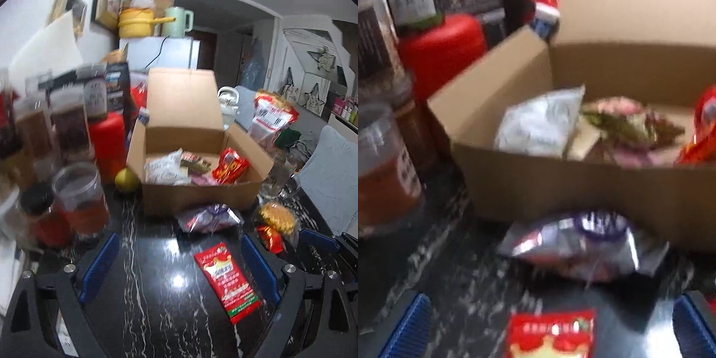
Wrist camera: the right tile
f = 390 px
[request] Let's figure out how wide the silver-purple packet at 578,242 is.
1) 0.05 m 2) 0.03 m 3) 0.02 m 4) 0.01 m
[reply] 1)
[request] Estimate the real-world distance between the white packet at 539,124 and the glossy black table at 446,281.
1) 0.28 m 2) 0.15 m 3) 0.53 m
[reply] 2)
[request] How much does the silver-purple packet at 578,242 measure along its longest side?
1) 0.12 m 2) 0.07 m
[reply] 1)
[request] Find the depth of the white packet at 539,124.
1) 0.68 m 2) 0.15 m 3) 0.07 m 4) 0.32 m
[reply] 4)
